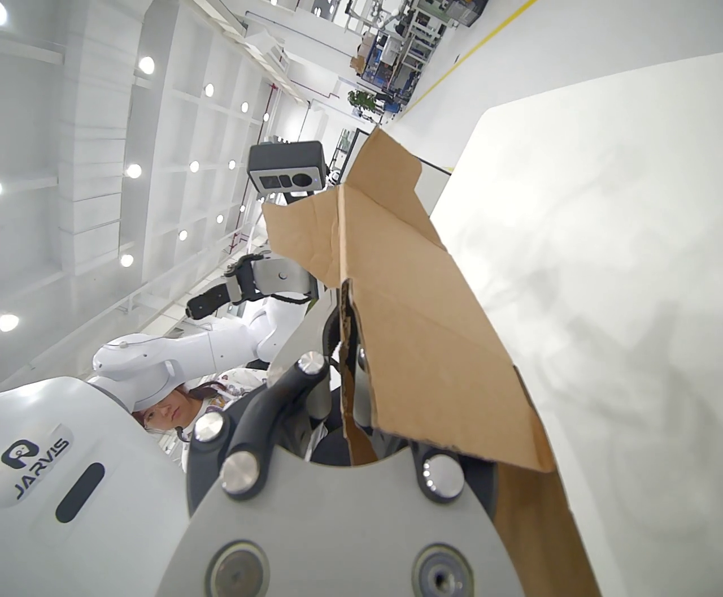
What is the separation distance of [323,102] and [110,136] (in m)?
3.788

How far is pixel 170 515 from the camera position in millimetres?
325

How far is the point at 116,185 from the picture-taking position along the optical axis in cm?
387.7

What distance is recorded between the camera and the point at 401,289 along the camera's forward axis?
0.305ft

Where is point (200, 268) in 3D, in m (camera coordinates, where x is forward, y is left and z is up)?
(6.004, 3.616, 0.271)

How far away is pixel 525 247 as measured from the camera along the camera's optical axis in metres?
0.312

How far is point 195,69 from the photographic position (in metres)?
4.040

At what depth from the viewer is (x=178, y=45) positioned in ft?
11.695

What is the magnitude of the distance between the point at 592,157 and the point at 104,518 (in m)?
0.669

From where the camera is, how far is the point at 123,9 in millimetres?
2701

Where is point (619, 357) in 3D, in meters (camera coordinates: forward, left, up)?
(0.181, -0.188, -0.056)

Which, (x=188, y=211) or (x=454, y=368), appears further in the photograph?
(x=188, y=211)

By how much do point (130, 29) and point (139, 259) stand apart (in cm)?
329.0

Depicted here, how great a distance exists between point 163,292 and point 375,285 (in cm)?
646.0

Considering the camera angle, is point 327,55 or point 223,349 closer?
point 223,349

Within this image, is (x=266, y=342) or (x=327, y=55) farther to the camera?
(x=327, y=55)

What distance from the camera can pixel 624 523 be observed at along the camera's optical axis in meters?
0.139
